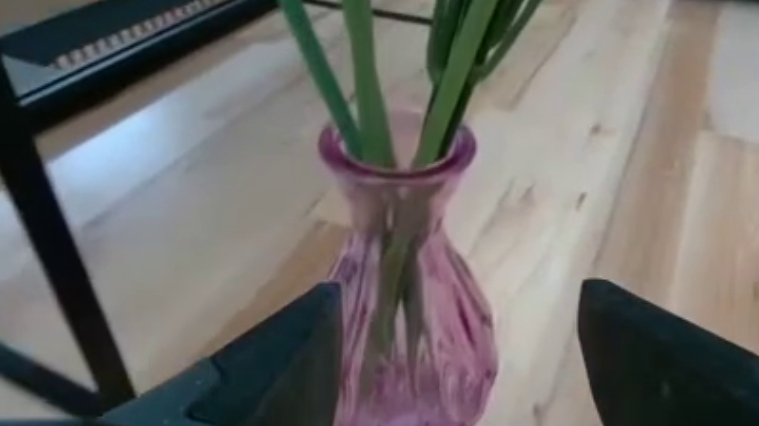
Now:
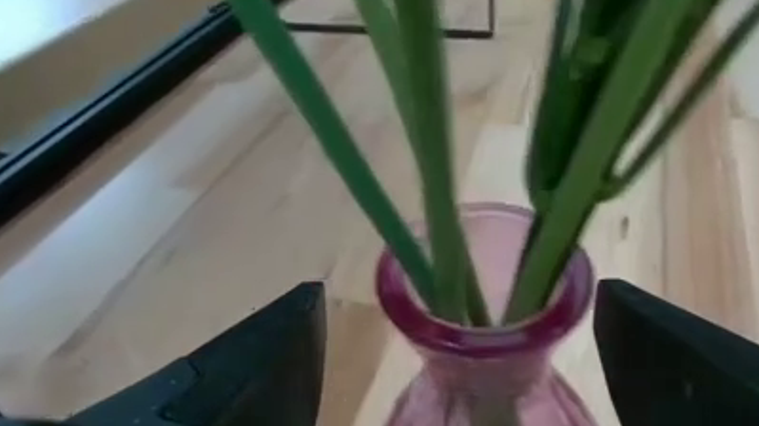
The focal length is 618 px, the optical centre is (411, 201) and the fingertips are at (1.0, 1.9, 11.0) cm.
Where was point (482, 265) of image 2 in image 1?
[397, 130]
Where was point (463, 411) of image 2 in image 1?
[377, 243]
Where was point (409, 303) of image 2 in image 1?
[341, 153]
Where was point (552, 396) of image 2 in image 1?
[448, 248]
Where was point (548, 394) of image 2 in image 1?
[444, 244]
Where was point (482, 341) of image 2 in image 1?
[389, 172]
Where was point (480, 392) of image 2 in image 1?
[391, 228]
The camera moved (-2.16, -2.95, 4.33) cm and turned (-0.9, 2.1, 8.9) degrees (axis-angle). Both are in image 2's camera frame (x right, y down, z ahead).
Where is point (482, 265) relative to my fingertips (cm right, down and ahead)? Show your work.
Match in image 1: (397, 130)
Lens distortion: small
Without the rotation = (397, 130) rotated by (0.9, -2.1, -8.9) degrees = (363, 125)
Parallax in y = 125 − 265 = -140 px
Pixels from centre = 125 − 201 = -76 px
Depth = (focal length × move down − pixels from centre × move ahead) ÷ parallax = (618 × (-2.95) − (-76) × 4.33) ÷ (-140) = (-1823.1 − (-329.08)) ÷ (-140) = -1494.02 ÷ (-140) = 10.7 cm
Right of the camera = (x − centre x) × depth ÷ focal length = (482 − 411) × 10.7 ÷ 618 = 1.2 cm
Down from the camera = (y − centre y) × depth ÷ focal length = (265 − 201) × 10.7 ÷ 618 = 1.1 cm
Offset = (right, down, depth) − fingertips = (1.2, 1.1, 10.7) − (1.0, 1.9, 11.0) = (0.2, -0.8, -0.3) cm
Would the fingertips close on that exact spot? yes
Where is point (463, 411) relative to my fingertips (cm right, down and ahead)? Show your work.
Match in image 1: (377, 243)
Lens distortion: small
Without the rotation = (377, 243) rotated by (0.9, -2.1, -8.9) degrees = (361, 240)
Parallax in y = 240 − 411 = -171 px
Pixels from centre = 240 − 201 = 39 px
Depth = (focal length × move down − pixels from centre × move ahead) ÷ parallax = (618 × (-2.95) − 39 × 4.33) ÷ (-171) = (-1823.1 − 168.87) ÷ (-171) = -1991.97 ÷ (-171) = 11.6 cm
Right of the camera = (x − centre x) × depth ÷ focal length = (463 − 411) × 11.6 ÷ 618 = 1.0 cm
Down from the camera = (y − centre y) × depth ÷ focal length = (411 − 201) × 11.6 ÷ 618 = 3.9 cm
Offset = (right, down, depth) − fingertips = (1.0, 3.9, 11.6) − (1.0, 1.9, 11.0) = (0.0, 2.0, 0.6) cm
Would the fingertips close on that exact spot? no
